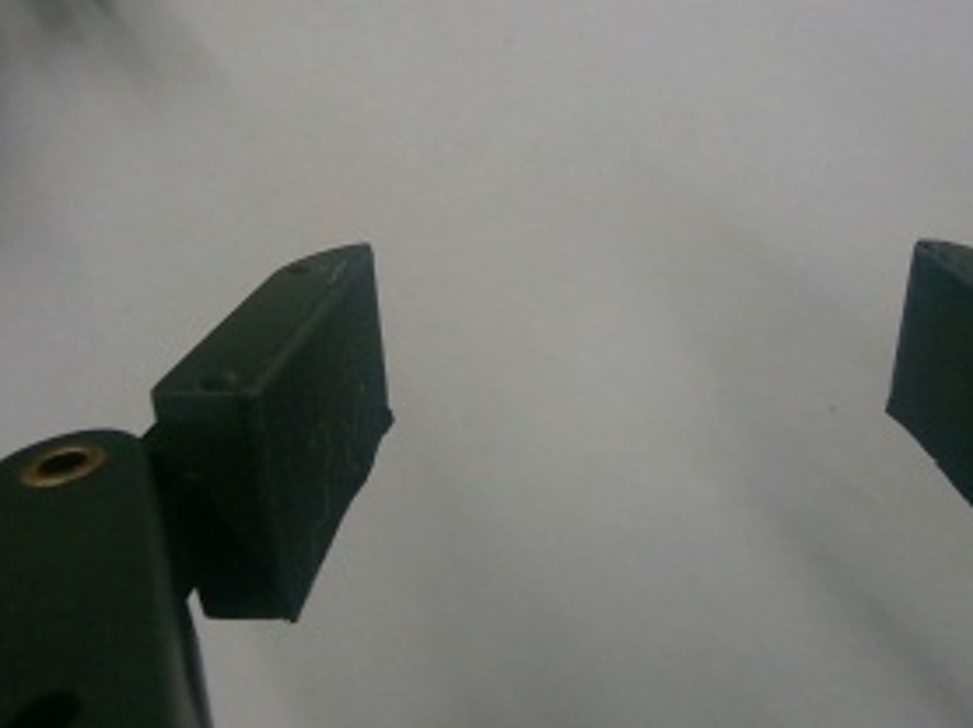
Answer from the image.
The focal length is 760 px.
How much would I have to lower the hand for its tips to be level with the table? 6.1 cm
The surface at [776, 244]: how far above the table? 0.0 cm
